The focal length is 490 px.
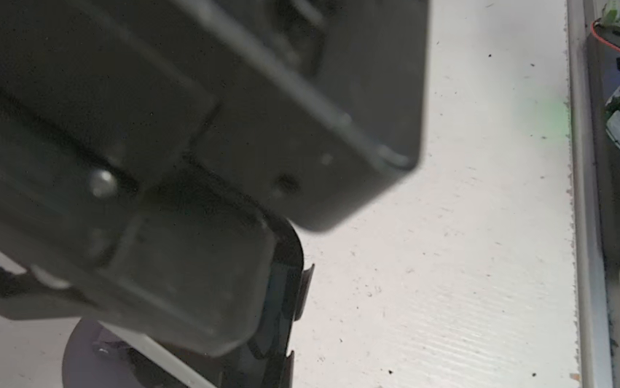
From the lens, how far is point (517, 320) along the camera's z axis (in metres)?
0.25

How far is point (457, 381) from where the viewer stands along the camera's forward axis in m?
0.22

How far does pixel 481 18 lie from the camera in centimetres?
40.5

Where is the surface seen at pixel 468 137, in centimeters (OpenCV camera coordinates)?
(9.2, -2.9, 32.2)

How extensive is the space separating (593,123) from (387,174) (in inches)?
13.51

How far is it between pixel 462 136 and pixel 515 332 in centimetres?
12.0

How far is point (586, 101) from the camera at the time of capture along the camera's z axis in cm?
36.3

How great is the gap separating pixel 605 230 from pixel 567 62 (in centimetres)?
14.4

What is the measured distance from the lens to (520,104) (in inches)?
13.84

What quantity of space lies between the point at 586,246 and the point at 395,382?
14.0 centimetres

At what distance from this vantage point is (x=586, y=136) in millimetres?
342

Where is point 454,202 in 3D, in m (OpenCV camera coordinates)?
(0.077, 0.006, 0.288)

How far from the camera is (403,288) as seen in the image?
9.69 inches

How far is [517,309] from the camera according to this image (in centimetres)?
25.4

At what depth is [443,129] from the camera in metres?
0.32

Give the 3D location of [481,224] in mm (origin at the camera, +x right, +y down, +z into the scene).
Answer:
(89, 18, 282)
